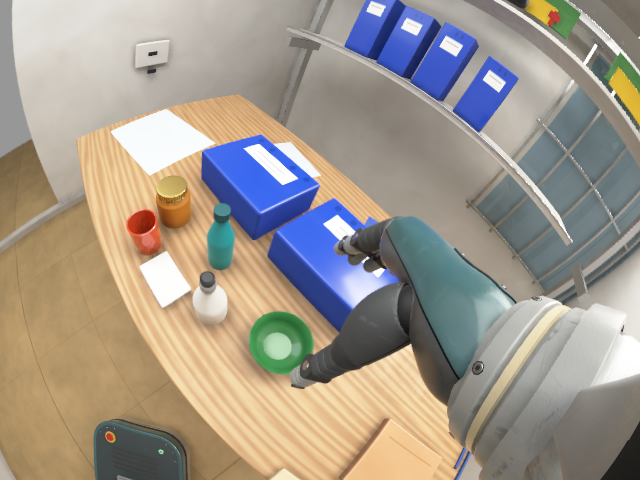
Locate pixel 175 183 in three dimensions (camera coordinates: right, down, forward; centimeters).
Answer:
(-33.9, -13.2, 49.5)

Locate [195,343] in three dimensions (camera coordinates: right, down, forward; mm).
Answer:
(-252, 209, 421)

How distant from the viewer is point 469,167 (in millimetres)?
1390

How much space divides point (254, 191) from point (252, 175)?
60mm

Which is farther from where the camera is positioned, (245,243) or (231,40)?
(231,40)

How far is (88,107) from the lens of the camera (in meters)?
0.827

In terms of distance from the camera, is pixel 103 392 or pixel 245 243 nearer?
pixel 245 243

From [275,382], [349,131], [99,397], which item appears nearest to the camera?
[275,382]

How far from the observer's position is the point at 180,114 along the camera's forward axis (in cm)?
83.6

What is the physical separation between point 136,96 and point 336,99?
1.518 metres

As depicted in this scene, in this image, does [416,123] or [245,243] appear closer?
[245,243]

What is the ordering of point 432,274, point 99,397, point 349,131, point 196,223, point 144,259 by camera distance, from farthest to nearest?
point 349,131 > point 99,397 > point 196,223 > point 144,259 > point 432,274

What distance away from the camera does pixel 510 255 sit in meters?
1.420

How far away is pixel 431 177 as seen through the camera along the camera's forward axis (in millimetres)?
1614

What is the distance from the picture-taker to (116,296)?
3.244ft

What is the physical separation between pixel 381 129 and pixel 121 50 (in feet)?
6.092

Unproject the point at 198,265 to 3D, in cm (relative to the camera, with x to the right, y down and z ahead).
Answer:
(-28.3, 5.9, 52.1)

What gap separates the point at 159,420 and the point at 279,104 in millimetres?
2637

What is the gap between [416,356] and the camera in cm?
7.9

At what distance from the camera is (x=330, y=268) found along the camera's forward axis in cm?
51.4

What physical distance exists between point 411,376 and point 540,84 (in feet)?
5.491

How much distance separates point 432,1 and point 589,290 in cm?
227.0

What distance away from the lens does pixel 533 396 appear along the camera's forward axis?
3.0cm
